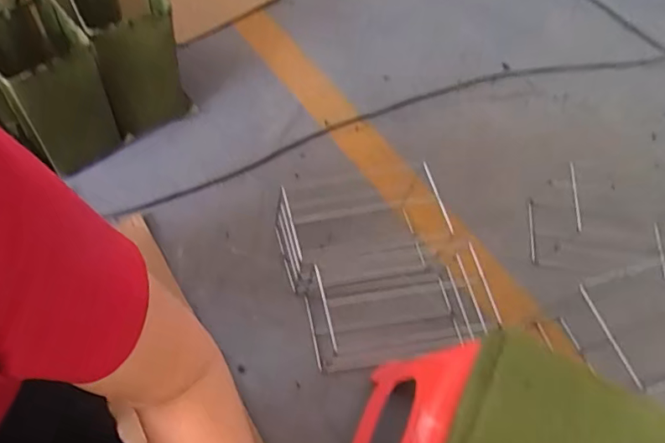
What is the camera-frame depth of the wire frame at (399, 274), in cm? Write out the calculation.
Edge pixels: (351, 175), (405, 358)
Actual size across the line of sight ≈ 32.1 cm
Size in the image = √((405 - 351)² + (358 - 175)²) = 191 px
Focal length ≈ 510 px
Distance = focal length · actual size / size in the image = 510 · 32.1 / 191 = 85.7 cm
